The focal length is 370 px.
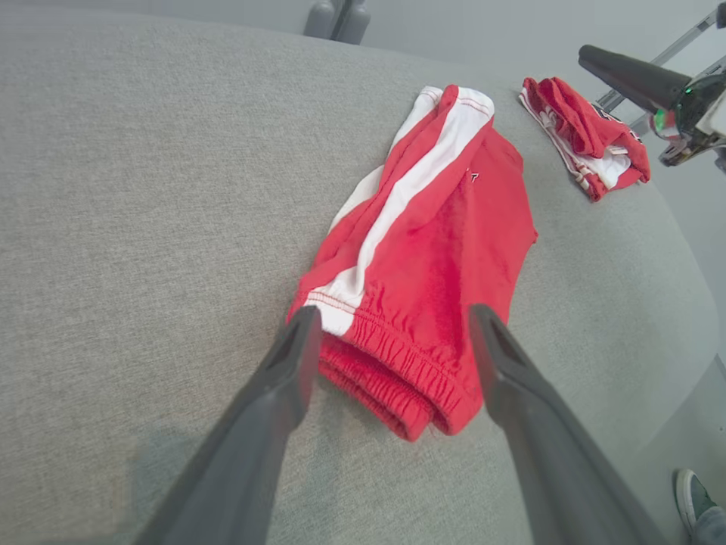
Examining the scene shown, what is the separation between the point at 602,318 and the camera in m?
0.361

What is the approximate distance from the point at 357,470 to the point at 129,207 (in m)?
0.197

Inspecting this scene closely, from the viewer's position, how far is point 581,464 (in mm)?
56

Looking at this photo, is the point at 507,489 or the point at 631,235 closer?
the point at 507,489

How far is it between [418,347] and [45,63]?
28.1cm

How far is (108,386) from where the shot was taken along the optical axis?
182 mm

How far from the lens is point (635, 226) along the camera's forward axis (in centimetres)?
47.5

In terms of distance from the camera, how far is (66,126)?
0.739 feet

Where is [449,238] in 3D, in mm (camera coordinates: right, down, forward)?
(62, -25, 263)

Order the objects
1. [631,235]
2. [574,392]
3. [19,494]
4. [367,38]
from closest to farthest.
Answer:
[19,494] < [574,392] < [631,235] < [367,38]

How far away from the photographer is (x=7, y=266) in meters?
0.186

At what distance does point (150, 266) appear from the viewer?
0.688ft

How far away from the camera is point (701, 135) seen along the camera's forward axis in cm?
23.7

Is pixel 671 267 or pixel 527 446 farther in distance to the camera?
pixel 671 267

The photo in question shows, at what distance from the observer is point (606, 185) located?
0.446 metres

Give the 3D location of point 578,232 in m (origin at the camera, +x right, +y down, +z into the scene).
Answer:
(0.242, -0.045, 0.395)

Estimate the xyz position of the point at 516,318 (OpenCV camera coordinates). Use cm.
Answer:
(13.1, 3.9, 30.3)

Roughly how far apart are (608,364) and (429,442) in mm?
233

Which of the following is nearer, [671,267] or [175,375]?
[175,375]

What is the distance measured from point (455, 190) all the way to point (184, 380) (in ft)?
0.739

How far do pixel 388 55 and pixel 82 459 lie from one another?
41.4 centimetres

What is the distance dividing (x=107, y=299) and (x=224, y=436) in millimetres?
162

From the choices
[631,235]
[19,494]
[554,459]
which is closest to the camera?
[554,459]
